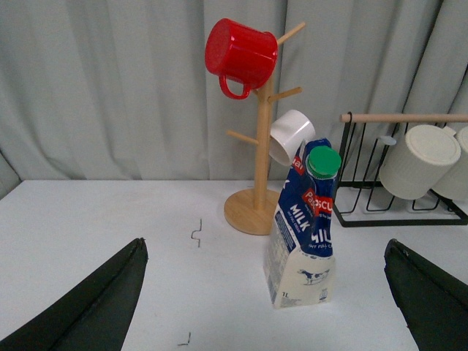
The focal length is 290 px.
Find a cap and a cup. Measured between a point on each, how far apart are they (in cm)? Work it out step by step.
Cap: at (324, 160), depth: about 27.3 cm
Cup: at (241, 54), depth: about 34.4 cm
Gap across the image: about 15.0 cm
Depth gap = 34.4 - 27.3 = 7.1 cm
Total distance = sqrt(gap across the image^2 + depth gap^2) = sqrt(15.0^2 + 7.1^2) = 16.6 cm
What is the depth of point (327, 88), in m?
0.49
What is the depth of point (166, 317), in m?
0.35
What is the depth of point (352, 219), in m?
0.51
